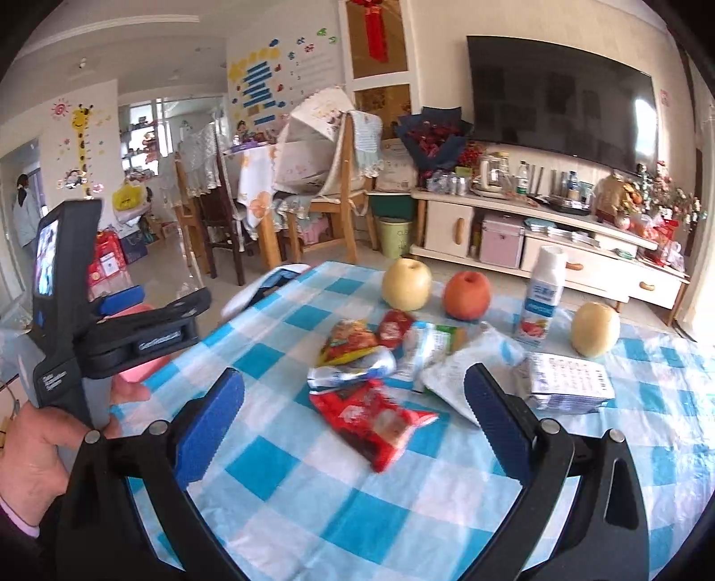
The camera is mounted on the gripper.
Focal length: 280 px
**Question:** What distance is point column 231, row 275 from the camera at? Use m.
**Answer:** about 1.712 m

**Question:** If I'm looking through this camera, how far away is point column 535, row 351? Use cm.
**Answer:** about 31.7 cm

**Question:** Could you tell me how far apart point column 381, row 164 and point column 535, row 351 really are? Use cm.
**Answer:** about 151.2 cm

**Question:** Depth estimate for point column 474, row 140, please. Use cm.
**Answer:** about 130.4 cm

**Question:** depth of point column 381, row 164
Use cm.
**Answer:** about 155.2 cm

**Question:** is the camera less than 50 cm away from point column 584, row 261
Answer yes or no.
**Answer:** no

